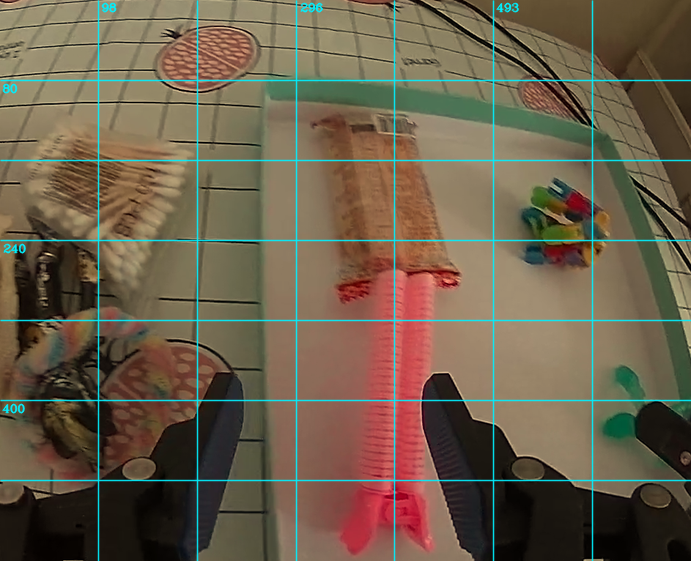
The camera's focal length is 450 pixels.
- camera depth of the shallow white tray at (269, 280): 191 mm
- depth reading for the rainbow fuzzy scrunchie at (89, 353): 147 mm
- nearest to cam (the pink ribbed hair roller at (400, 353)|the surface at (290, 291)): the pink ribbed hair roller at (400, 353)
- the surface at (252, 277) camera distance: 193 mm
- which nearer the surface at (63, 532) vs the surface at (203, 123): the surface at (63, 532)
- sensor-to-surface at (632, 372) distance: 208 mm
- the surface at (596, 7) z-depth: 378 mm
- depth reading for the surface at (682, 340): 203 mm
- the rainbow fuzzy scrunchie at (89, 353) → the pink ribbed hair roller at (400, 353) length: 115 mm
